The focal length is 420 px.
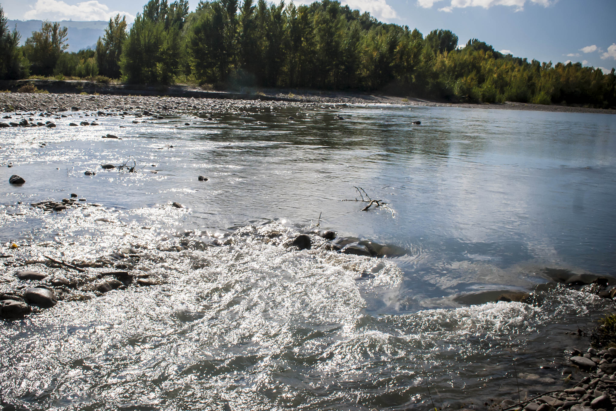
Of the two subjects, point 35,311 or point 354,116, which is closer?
point 35,311

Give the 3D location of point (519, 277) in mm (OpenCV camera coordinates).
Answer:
(2691, 912, 5800)

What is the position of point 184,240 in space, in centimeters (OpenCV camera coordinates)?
(-179, 51, 599)

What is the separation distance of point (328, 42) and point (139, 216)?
60569 millimetres

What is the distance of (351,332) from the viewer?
13.6ft

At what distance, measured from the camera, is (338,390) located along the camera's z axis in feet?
10.9

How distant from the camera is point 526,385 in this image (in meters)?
3.51

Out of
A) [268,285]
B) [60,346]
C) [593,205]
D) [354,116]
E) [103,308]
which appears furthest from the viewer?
[354,116]

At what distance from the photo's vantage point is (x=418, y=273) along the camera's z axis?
5.73 meters

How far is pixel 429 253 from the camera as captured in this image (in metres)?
6.44

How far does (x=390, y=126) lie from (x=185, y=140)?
15130 mm

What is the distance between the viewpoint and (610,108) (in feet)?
276

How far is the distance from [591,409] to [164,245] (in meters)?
4.78

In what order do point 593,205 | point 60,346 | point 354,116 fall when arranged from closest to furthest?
point 60,346 < point 593,205 < point 354,116

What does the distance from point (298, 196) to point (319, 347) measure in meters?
5.37

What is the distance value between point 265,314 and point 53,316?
2037 mm

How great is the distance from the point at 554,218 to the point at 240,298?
693 centimetres

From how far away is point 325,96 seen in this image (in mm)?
58279

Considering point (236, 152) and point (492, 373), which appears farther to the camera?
point (236, 152)

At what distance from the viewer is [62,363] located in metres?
3.26

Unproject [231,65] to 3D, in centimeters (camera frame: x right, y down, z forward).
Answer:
(-1079, -1957, 5734)

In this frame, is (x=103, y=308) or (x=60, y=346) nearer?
(x=60, y=346)

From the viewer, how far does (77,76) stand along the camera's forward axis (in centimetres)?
5418
